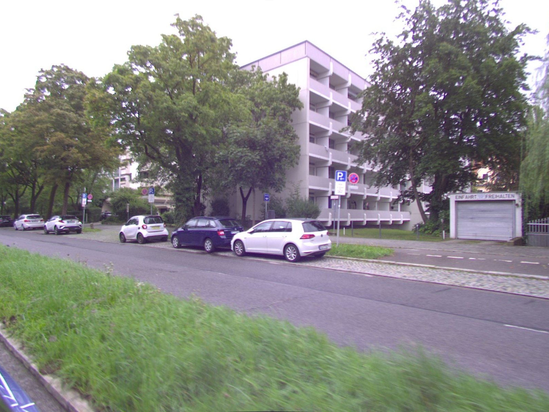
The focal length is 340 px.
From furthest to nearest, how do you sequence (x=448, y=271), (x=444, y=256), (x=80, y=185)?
(x=80, y=185)
(x=444, y=256)
(x=448, y=271)

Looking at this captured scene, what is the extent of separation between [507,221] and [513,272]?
11.8m

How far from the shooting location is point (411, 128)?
24.2 m

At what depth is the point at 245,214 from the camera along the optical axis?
3000cm

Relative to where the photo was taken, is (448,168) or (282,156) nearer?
(282,156)

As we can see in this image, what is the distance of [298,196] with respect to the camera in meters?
26.7

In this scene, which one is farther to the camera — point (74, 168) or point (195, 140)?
point (74, 168)

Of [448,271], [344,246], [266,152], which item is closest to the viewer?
[448,271]

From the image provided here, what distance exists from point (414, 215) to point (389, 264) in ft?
122

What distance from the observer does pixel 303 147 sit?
1096 inches

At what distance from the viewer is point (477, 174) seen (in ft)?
76.7

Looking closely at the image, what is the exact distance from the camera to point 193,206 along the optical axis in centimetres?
2132

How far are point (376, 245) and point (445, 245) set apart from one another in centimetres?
309

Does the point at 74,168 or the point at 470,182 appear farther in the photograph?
the point at 74,168

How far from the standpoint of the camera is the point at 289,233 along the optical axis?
460 inches

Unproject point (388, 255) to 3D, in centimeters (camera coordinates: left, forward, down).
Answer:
(-415, 1252, 176)

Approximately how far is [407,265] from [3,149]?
39100 mm

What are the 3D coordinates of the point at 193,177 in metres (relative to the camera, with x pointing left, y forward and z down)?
(5.18, 21.85, -1.77)

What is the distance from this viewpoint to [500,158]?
22277 millimetres

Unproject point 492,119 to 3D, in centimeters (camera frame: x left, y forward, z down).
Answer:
(-1372, 2168, -528)

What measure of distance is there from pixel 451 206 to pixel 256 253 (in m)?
16.7

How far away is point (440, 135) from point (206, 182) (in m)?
20.1

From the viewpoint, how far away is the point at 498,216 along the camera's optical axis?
63.3ft
